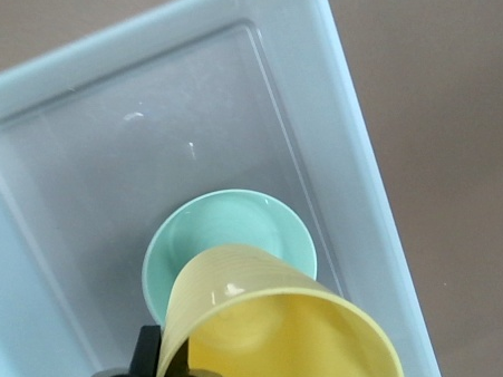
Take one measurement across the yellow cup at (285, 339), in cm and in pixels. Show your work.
Real size ≈ 8.6 cm
Edges: (168, 308), (402, 370)
Size in pixels = sqrt((402 - 168)^2 + (370 - 308)^2) = 242 px
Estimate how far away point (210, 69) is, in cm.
31.7
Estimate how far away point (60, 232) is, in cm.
33.2
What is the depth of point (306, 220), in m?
0.349
